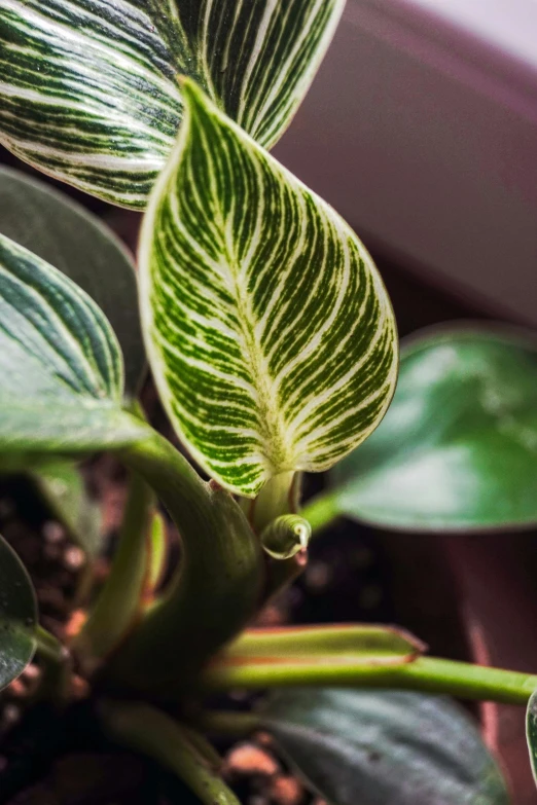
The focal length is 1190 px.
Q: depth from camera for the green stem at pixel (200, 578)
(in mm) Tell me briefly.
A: 251 millimeters from the camera.
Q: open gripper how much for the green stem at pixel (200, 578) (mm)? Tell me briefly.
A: roughly 18 millimeters
